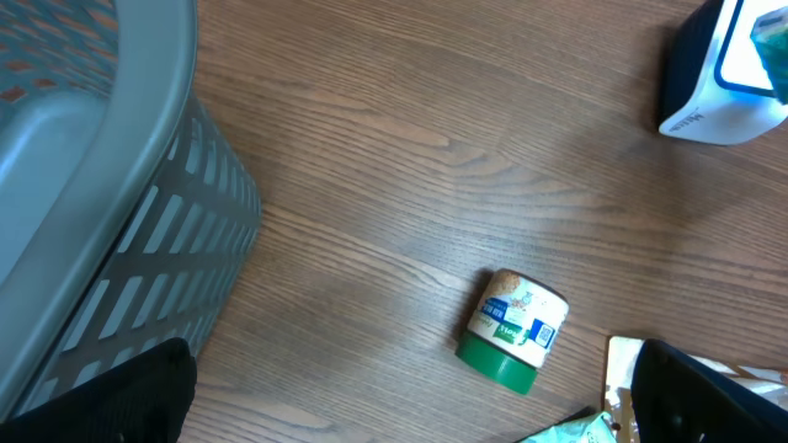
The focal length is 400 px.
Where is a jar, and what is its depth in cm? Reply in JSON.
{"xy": [507, 339], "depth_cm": 30.6}
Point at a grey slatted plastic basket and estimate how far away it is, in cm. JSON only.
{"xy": [129, 198], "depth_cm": 9.9}
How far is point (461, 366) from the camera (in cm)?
36.6
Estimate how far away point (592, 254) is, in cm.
38.4
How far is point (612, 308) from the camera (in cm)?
37.9
